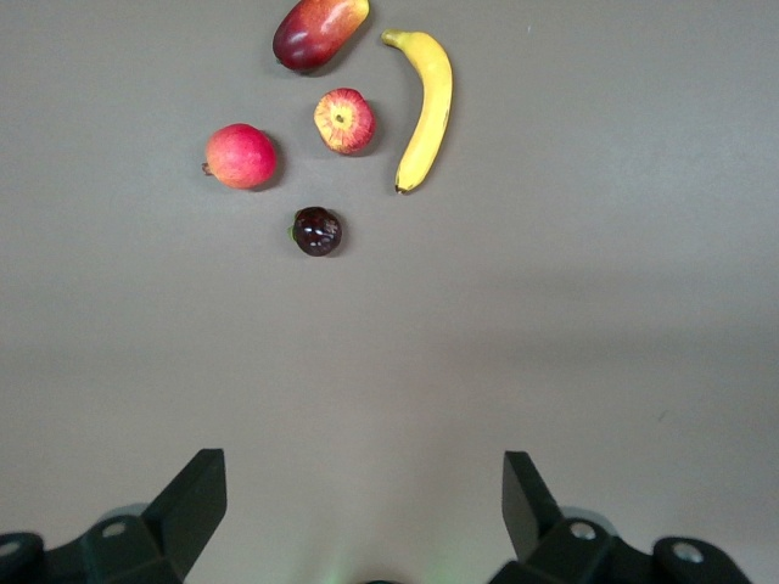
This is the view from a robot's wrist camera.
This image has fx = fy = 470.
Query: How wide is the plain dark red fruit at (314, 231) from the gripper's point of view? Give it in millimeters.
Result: 60 mm
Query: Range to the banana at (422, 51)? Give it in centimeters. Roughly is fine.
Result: 54 cm
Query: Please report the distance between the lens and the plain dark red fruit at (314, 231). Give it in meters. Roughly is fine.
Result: 0.56 m
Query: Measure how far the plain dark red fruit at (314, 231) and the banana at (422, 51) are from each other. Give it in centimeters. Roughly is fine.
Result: 24 cm
